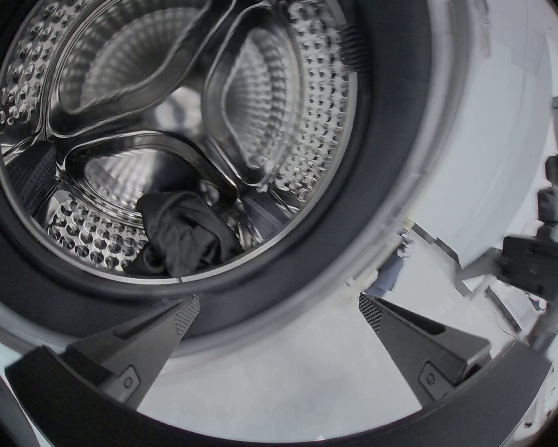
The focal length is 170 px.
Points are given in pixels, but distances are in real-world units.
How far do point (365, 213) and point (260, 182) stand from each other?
0.31 meters

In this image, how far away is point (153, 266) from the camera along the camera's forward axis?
6.31 inches

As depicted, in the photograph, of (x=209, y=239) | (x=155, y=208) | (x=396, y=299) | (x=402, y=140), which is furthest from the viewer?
(x=396, y=299)

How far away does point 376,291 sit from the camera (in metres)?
0.49

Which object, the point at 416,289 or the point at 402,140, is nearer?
the point at 402,140

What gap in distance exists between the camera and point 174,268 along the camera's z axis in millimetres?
164

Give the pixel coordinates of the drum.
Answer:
(254, 90)

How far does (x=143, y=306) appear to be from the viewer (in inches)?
5.20

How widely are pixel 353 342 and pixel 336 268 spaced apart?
0.54 metres

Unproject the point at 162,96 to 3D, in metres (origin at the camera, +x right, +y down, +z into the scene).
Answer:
(-0.181, -0.192, 0.188)

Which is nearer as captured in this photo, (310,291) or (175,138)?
(310,291)

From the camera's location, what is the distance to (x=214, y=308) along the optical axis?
16.6 cm

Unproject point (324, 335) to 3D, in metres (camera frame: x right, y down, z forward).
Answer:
(0.153, 0.373, 0.506)

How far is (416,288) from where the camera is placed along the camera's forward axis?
2.916 ft

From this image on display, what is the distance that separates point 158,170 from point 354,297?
2.675ft

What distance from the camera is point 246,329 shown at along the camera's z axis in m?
0.16

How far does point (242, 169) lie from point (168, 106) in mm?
202

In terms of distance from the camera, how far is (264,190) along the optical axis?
424 mm
